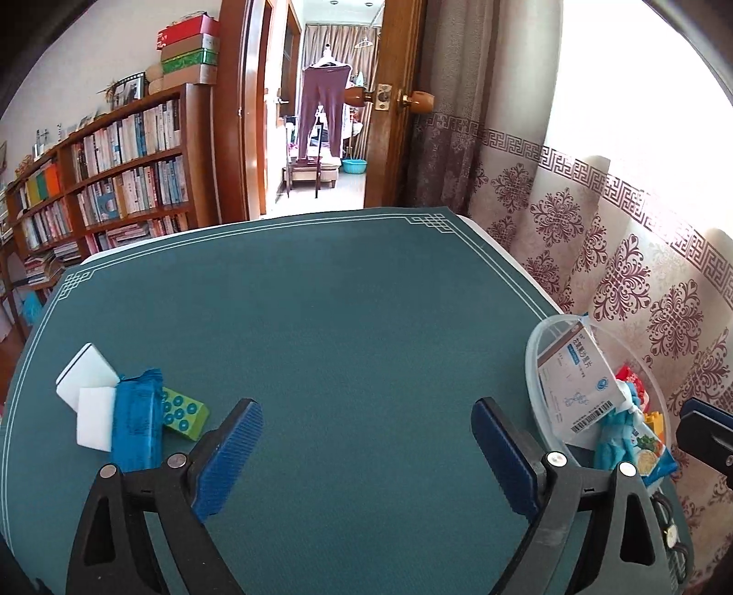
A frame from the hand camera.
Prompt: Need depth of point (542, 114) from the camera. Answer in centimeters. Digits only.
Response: 45.8

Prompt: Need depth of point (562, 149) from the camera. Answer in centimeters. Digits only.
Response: 38.2

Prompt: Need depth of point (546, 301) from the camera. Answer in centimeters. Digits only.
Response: 34.4

